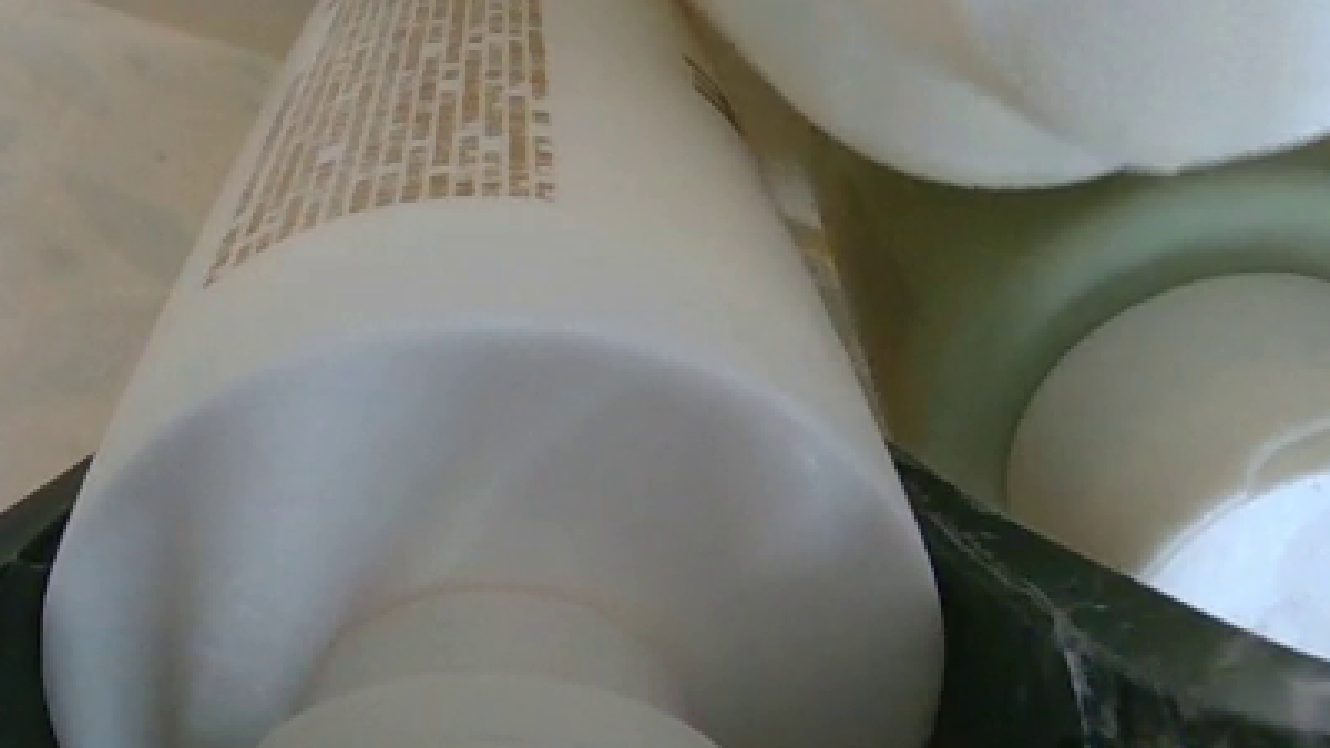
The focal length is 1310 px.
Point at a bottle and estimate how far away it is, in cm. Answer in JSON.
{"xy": [490, 606], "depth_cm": 8.1}
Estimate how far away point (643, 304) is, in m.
0.086
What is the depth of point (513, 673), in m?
0.075
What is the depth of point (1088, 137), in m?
0.101
